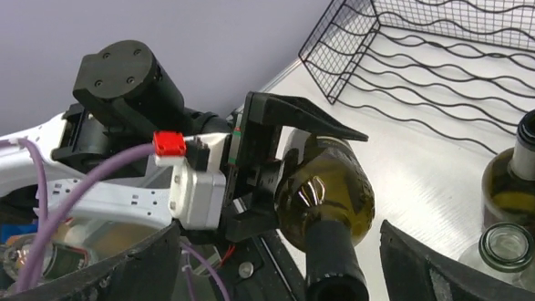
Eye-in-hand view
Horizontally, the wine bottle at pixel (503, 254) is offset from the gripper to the right.
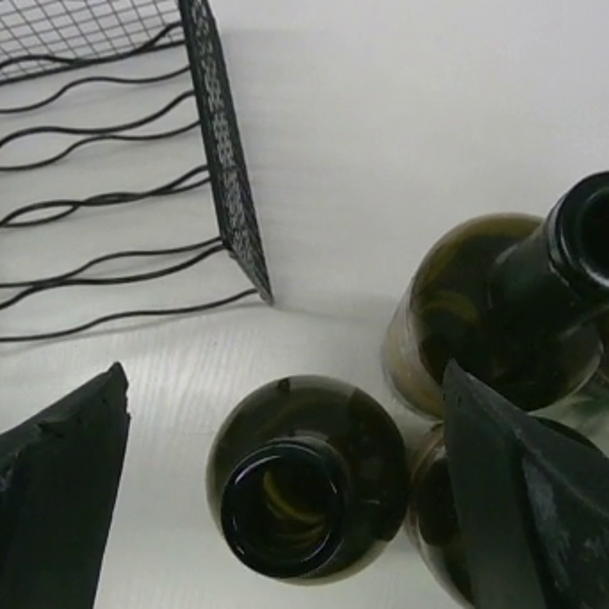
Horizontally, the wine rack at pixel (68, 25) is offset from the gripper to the left.
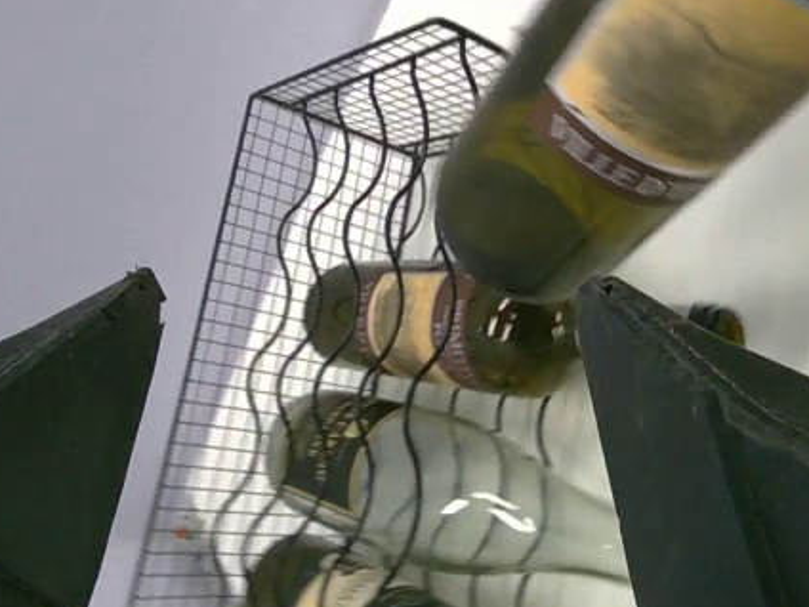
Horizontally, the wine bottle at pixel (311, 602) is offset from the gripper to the left.
